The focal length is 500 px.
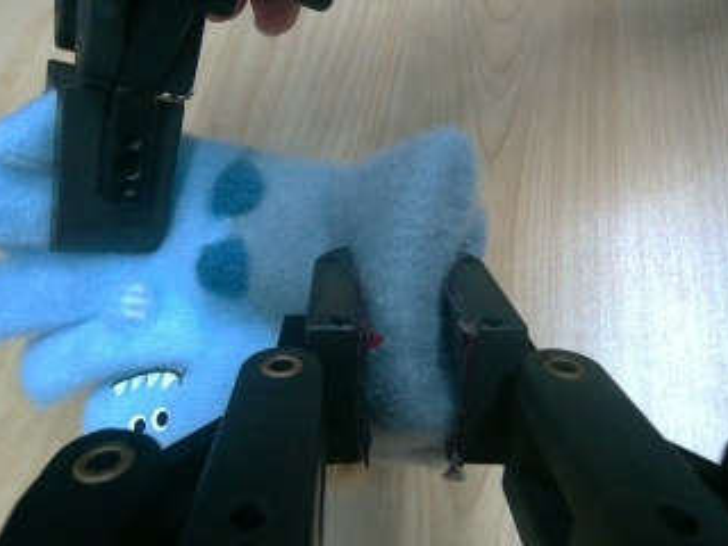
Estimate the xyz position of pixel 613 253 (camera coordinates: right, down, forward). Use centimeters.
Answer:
(8.5, -0.7, 17.2)

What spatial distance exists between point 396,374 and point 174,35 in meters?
0.088

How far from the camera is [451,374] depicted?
0.082 meters

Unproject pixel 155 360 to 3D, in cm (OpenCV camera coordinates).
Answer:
(-4.6, 1.9, 10.7)

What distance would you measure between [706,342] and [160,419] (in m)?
0.158

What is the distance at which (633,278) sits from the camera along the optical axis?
0.167 meters

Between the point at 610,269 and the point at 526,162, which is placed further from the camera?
the point at 526,162

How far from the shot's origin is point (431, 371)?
8.2 centimetres

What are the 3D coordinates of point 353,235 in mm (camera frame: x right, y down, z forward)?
(-2, -7, 96)

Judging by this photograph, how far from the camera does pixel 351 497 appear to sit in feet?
0.512

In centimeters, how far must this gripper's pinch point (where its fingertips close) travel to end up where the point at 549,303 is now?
7.9

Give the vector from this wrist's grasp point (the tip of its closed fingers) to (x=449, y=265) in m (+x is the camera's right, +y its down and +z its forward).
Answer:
(0.010, -0.009, -0.022)

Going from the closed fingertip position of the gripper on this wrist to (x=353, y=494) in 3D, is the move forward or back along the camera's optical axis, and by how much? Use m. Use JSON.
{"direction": "forward", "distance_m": 0.042}

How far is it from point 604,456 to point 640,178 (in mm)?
156

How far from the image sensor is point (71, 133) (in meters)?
0.108

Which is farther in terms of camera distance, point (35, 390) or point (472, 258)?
point (35, 390)

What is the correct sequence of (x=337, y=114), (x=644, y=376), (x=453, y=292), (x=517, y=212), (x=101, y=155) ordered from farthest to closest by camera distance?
(x=337, y=114) → (x=517, y=212) → (x=644, y=376) → (x=101, y=155) → (x=453, y=292)

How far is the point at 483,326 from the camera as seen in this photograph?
0.242 feet

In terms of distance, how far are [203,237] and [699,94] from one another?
0.631 feet

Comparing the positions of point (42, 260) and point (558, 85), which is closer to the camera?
point (42, 260)

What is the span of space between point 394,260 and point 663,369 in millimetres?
114

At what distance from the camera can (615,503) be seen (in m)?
0.049

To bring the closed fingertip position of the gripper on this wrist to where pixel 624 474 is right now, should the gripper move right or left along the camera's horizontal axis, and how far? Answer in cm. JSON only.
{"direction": "right", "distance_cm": 2.2}

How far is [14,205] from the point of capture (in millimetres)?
106

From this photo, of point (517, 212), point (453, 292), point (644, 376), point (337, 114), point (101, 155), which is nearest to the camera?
point (453, 292)

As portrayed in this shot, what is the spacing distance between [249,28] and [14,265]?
0.629 feet

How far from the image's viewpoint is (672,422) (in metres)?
0.147
